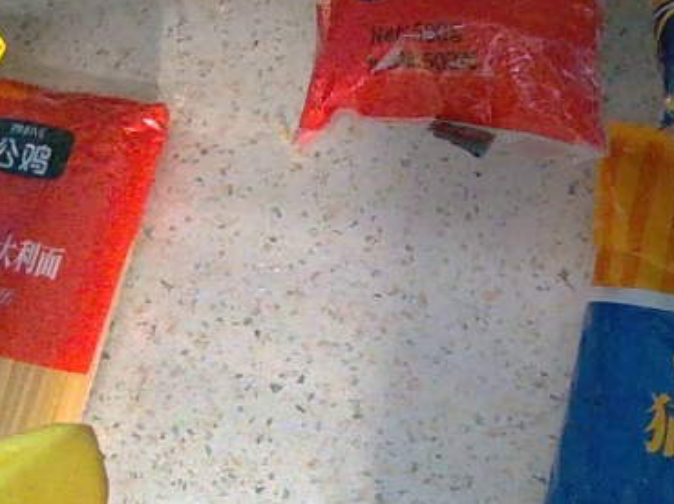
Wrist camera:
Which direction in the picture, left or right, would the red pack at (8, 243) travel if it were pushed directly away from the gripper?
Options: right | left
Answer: left
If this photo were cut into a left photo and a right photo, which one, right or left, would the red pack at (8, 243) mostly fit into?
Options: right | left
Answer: left
